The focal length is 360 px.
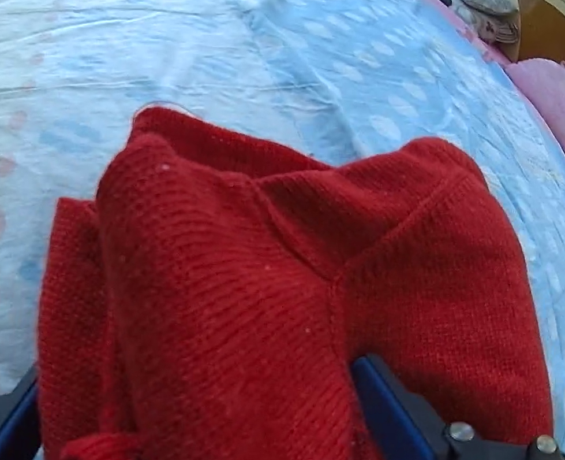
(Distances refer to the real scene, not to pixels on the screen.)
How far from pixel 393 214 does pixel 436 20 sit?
2.820 ft

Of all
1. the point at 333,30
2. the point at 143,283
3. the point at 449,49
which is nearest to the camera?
the point at 143,283

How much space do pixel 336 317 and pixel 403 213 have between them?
4.2 centimetres

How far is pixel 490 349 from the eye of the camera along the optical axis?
0.316 feet

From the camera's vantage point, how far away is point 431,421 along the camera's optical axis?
0.074m

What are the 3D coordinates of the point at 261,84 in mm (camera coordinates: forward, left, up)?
(220, 11, 96)

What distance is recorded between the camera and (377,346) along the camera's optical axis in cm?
10.5

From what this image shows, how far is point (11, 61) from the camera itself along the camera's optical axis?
0.154m

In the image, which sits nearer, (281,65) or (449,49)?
(281,65)

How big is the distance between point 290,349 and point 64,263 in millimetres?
63

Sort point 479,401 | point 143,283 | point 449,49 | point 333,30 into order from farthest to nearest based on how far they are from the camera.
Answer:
point 449,49
point 333,30
point 479,401
point 143,283

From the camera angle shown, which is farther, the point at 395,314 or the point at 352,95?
the point at 352,95

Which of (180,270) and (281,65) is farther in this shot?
(281,65)

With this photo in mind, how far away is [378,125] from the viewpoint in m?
0.253

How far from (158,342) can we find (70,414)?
0.108 ft

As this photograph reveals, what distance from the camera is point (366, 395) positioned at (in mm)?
93

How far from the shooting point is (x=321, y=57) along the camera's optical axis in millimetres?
282

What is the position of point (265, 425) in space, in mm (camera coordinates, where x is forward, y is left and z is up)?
(68, 2, -41)

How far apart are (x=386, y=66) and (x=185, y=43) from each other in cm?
21.4

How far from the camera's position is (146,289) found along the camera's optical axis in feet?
0.216

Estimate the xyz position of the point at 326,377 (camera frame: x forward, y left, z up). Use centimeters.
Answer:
(8.6, -1.3, -3.8)

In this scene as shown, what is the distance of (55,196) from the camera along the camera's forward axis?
122mm
